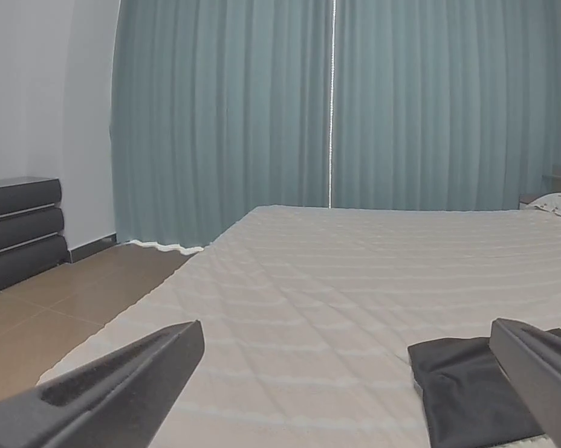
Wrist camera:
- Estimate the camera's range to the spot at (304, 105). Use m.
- 1.9 meters
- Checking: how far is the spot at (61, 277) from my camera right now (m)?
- 1.8 meters
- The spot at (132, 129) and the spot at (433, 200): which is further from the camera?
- the spot at (132, 129)
